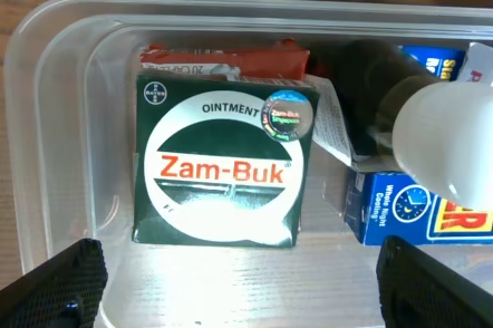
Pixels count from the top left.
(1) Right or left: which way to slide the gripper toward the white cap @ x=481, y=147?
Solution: right
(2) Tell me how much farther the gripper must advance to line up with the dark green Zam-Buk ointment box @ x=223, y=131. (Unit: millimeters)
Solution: roughly 41 millimeters
